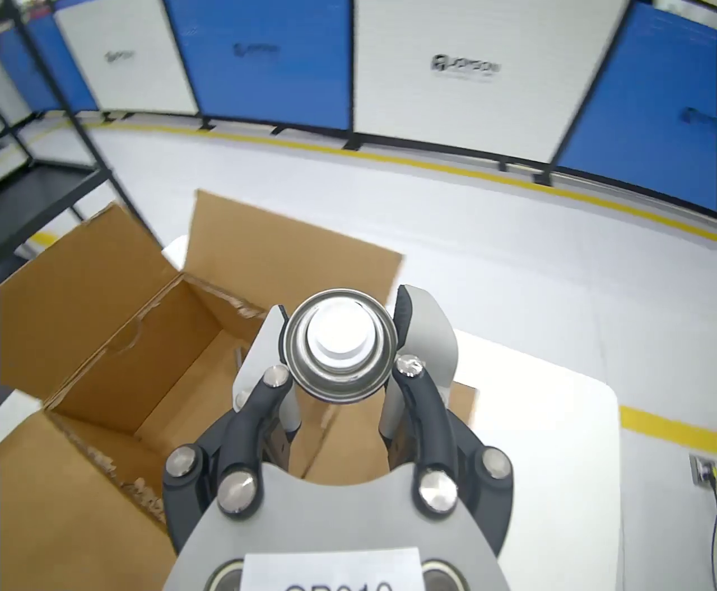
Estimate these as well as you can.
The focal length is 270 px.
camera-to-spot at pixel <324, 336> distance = 0.107 meters
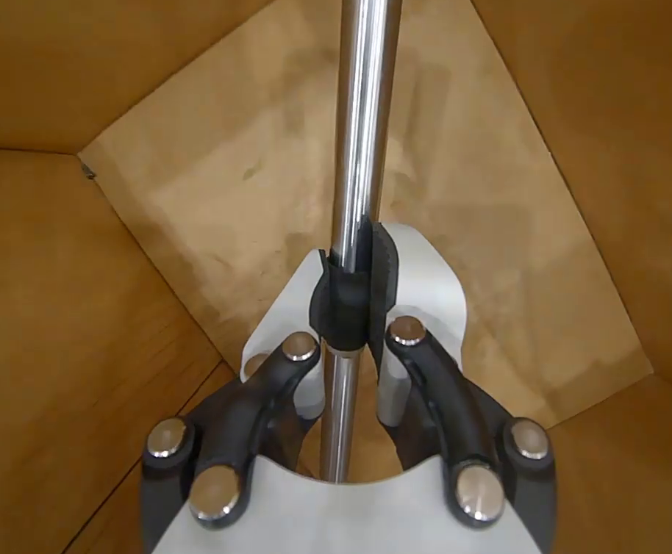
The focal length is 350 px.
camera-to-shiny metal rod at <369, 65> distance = 0.091 meters
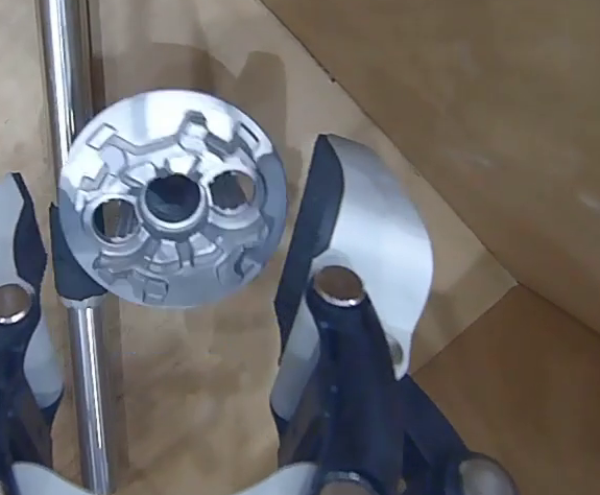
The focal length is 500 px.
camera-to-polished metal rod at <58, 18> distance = 0.132 meters
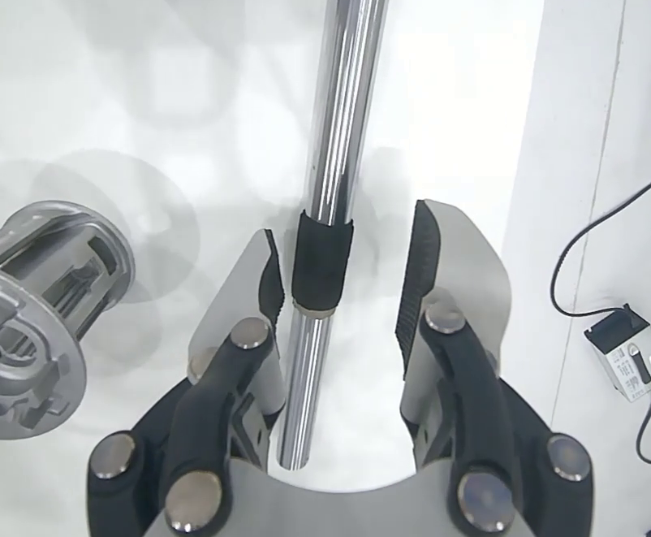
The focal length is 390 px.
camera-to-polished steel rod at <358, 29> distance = 0.107 meters
